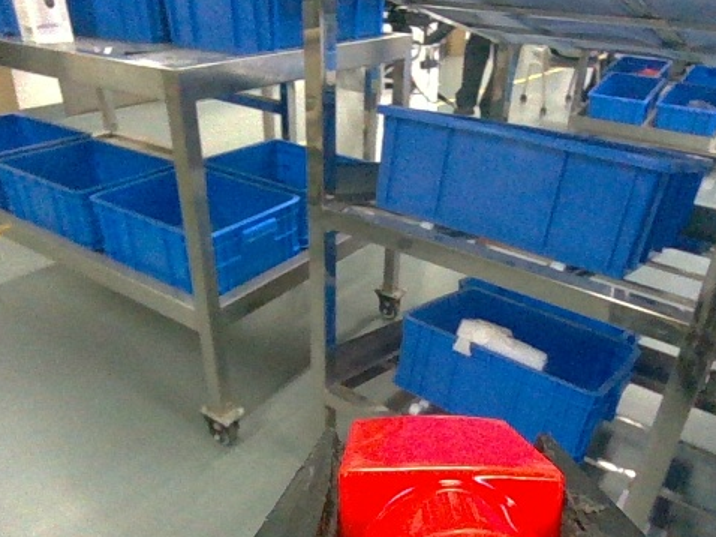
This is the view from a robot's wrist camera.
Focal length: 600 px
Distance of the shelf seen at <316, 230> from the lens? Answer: 3.7 ft
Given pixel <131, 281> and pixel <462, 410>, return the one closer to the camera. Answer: pixel <462, 410>
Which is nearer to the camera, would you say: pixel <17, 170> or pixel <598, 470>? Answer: pixel <598, 470>
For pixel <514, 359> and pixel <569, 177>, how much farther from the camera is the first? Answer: 0.9 ft
